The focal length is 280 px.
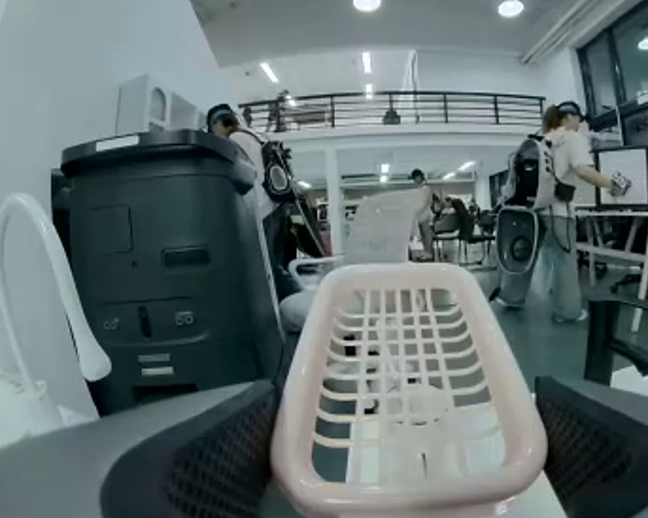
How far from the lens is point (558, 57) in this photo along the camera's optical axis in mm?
3759

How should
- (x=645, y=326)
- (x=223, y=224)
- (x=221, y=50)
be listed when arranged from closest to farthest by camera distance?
1. (x=223, y=224)
2. (x=645, y=326)
3. (x=221, y=50)

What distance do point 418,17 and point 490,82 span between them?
2030mm

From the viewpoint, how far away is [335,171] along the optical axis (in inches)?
215.06

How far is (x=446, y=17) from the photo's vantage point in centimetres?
422.8

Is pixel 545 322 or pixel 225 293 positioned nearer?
pixel 225 293

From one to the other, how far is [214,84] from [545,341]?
383.6cm

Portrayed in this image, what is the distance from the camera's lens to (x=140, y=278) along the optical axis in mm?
733

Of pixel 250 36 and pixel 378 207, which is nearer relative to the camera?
pixel 378 207

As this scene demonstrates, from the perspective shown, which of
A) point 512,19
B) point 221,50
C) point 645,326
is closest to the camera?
point 645,326

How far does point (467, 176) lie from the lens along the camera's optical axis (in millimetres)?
5685

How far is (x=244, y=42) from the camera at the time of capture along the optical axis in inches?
205.38

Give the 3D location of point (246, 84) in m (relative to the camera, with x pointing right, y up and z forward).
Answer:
(-1.902, 3.861, 6.003)

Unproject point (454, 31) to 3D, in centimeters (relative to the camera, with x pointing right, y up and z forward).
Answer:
(237.4, 473.7, 447.5)

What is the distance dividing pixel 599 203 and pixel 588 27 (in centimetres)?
459.7

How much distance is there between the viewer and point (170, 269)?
73.9 cm

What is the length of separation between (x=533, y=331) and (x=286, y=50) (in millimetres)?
6699

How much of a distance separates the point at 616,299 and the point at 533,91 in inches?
275.99

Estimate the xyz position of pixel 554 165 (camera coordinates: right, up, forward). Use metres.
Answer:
(1.339, 0.576, 1.288)

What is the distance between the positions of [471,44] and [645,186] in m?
5.629

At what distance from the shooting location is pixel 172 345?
0.755 meters

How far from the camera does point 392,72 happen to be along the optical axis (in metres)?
5.557

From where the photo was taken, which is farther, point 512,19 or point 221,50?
point 221,50
